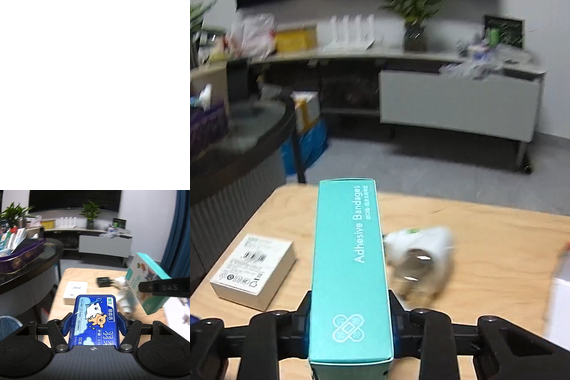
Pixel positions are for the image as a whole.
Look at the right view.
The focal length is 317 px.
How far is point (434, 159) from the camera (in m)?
1.32
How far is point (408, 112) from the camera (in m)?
1.15
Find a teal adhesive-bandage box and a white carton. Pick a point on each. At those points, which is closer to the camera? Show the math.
Teal adhesive-bandage box: at (348, 248), depth ≈ 12.6 cm
White carton: at (255, 269), depth ≈ 29.6 cm
Compare the depths: 12.6 < 29.6
Answer: teal adhesive-bandage box
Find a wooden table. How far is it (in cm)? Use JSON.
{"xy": [515, 248], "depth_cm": 32.9}
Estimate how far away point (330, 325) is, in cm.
10.2
